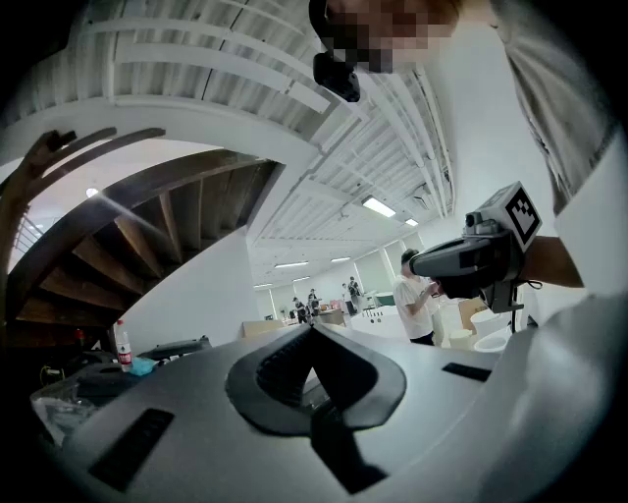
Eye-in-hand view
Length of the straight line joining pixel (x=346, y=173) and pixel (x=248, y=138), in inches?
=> The distance is about 56.2 in.
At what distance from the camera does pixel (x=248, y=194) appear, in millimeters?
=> It's 1631 mm away.
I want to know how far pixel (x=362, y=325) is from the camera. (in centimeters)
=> The camera is 356.5 cm from pixel (x=362, y=325).
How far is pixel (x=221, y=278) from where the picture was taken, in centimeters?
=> Approximately 170.4 cm.
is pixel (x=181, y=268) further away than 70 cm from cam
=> yes
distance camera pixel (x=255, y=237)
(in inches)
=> Estimated at 93.6 in.
